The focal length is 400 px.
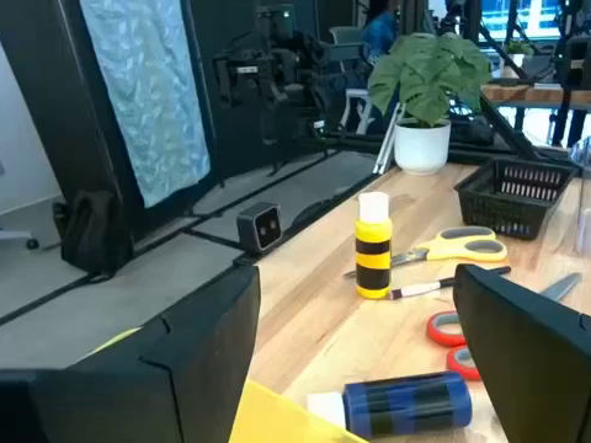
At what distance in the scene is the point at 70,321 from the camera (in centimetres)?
178.5

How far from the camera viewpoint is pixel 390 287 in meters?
0.39

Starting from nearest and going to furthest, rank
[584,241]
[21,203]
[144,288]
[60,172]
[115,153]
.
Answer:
[584,241] → [144,288] → [115,153] → [60,172] → [21,203]

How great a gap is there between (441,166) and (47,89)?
2241 mm

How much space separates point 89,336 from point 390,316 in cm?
164.6

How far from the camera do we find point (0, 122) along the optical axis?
101.26 inches

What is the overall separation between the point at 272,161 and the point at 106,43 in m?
1.80

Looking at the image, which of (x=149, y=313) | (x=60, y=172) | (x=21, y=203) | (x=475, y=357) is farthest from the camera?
(x=21, y=203)

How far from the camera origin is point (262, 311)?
1.242ft

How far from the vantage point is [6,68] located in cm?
254.8

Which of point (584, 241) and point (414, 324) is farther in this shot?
point (584, 241)

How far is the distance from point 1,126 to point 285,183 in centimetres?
183.4

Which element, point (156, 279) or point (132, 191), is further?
point (132, 191)

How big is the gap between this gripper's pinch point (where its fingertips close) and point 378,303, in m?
0.28

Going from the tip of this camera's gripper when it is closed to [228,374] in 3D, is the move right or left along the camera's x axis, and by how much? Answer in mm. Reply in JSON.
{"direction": "left", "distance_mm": 33}

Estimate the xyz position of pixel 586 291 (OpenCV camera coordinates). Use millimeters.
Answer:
(274, 66, 353)

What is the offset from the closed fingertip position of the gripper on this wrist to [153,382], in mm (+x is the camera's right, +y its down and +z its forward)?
(-39, 4, -52)

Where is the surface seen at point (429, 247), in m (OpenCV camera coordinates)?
(0.151, 0.030, 0.441)

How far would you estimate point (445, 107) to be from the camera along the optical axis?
55.5cm

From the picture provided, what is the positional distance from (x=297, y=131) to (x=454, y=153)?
14.80 inches

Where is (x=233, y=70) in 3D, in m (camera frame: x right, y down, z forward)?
(-0.125, -0.307, 0.827)

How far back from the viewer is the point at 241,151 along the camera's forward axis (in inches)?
131.44

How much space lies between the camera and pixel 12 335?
5.707 feet

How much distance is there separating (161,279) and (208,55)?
65.16 inches

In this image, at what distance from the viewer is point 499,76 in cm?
170.6

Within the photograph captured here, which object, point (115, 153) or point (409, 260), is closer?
point (409, 260)

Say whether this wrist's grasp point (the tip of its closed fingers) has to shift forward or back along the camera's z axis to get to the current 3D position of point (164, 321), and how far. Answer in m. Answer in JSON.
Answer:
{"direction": "back", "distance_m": 0.033}
